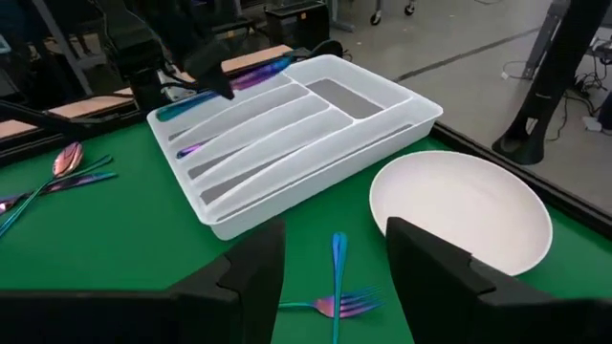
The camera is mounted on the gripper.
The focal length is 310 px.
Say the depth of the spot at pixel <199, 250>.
About 363 mm
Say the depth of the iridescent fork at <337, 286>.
About 316 mm
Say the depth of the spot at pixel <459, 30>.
About 3182 mm
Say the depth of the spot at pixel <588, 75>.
About 2196 mm
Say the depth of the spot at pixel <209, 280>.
About 61 mm
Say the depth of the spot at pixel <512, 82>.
About 2316 mm
